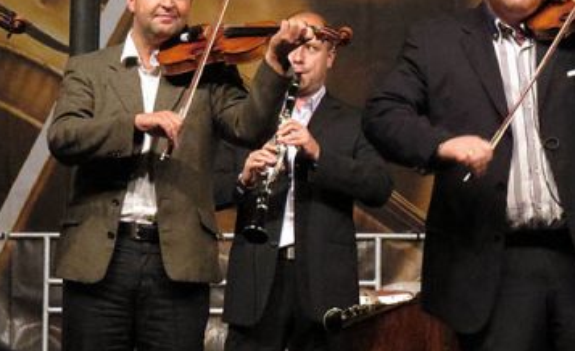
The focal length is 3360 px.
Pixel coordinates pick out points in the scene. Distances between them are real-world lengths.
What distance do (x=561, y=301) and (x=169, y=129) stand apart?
51.9 inches

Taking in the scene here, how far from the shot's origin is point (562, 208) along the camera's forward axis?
808 cm

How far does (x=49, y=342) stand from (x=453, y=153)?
6.37 m

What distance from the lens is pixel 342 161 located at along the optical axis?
1055 centimetres

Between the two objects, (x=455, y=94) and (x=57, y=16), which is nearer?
(x=455, y=94)

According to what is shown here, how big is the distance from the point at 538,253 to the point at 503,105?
0.39 m

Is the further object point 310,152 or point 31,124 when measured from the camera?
point 31,124

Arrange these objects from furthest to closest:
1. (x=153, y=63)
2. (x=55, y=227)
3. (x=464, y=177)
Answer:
(x=55, y=227) > (x=153, y=63) > (x=464, y=177)

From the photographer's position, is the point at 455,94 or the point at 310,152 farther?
the point at 310,152

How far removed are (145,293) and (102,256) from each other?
0.18 m

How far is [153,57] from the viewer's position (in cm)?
959

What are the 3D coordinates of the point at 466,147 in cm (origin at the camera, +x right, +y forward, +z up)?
(41, 766, 6)

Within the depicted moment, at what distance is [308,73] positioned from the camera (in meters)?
10.9

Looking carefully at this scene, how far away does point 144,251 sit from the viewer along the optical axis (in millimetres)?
9224

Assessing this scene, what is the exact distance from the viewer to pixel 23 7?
14078 millimetres

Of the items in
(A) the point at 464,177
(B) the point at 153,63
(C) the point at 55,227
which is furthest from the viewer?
(C) the point at 55,227

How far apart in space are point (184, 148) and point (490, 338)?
1550 mm

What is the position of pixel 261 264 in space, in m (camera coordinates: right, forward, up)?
(-0.08, 10.47, -0.28)

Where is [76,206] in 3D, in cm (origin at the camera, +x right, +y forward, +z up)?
(-59, 933, -9)

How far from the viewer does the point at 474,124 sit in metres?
8.27

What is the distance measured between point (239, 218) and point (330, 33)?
1169mm

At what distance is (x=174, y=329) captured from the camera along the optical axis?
9239 mm

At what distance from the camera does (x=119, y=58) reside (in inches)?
379
